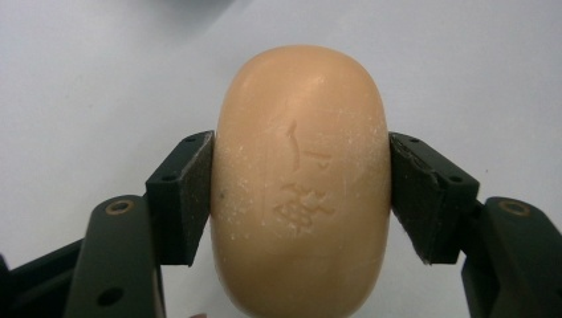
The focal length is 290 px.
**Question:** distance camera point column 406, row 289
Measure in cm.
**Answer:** 15.9 cm

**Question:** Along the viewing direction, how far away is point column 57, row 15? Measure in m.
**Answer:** 0.190 m

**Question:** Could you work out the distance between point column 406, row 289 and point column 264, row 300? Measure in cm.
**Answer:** 11.0 cm

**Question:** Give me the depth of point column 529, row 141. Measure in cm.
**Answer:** 18.1 cm

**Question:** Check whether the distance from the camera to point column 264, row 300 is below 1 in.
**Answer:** no

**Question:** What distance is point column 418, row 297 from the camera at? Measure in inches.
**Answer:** 6.2 in

